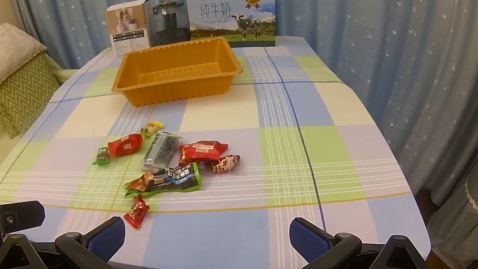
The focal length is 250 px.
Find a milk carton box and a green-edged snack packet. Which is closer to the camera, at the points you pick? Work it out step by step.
Milk carton box: pixel (231, 16), depth ≈ 69.0 cm
Green-edged snack packet: pixel (168, 180), depth ≈ 35.0 cm
Comparison: 35.0 < 69.0
Answer: green-edged snack packet
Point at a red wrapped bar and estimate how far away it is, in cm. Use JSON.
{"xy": [203, 151], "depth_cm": 36.2}
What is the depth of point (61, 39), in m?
1.270
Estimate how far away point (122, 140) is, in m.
0.410
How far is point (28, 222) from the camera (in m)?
0.140
